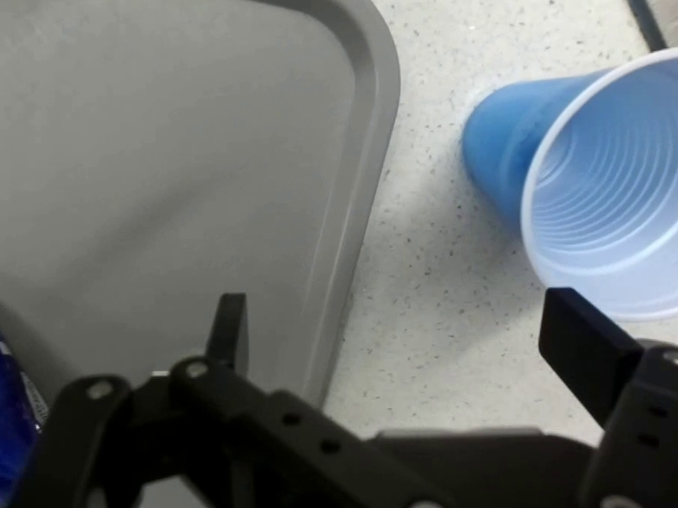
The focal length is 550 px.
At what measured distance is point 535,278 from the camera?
32.8 cm

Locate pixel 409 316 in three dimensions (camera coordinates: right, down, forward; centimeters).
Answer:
(4.1, 3.7, 32.6)

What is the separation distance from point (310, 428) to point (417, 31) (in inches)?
9.25

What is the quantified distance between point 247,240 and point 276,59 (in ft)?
0.310

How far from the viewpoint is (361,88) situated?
0.273 meters

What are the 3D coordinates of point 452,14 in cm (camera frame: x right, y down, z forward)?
(5.5, -11.7, 27.2)

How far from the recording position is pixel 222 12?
0.841ft

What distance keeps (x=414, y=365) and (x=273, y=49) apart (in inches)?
7.83

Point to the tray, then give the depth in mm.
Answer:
[108,137], 268 mm

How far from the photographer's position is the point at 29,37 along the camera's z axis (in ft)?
0.816

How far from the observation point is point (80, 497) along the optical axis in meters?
0.076

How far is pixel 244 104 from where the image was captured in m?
0.271

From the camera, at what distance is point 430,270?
318mm

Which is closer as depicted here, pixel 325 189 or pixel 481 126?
pixel 481 126

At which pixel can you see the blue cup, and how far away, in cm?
(616, 174), 26.7 cm

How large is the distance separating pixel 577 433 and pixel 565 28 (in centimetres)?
24.8

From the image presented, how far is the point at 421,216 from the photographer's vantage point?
306mm

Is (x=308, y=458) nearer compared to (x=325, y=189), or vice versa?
(x=308, y=458)

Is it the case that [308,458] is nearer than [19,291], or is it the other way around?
[308,458]
